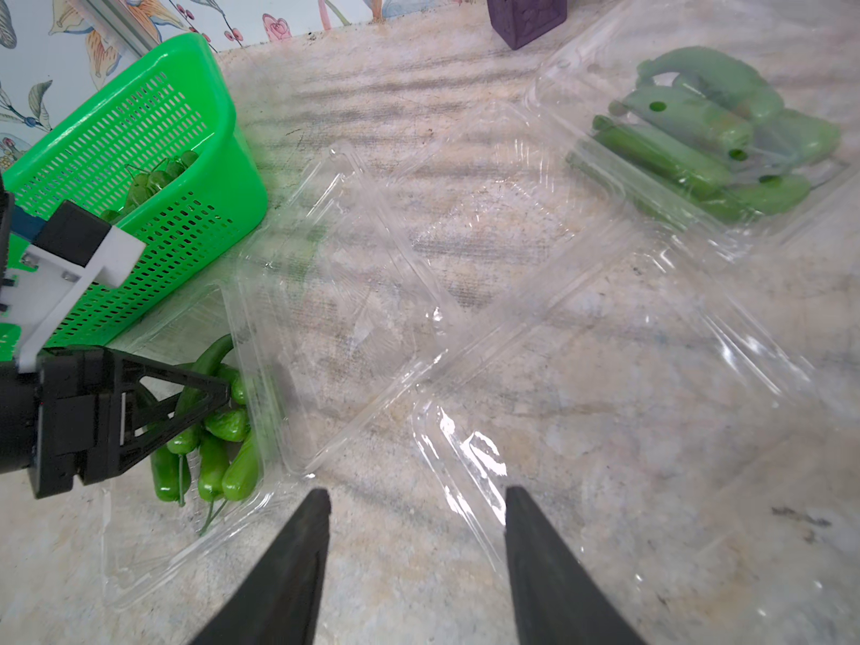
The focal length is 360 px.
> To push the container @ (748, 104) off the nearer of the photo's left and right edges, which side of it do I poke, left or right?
Left
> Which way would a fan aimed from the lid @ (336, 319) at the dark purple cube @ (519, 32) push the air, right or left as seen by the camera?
Right
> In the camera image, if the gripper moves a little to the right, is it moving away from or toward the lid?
Away from
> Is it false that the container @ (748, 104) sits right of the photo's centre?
No
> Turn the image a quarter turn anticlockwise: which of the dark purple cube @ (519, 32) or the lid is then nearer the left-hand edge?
The dark purple cube
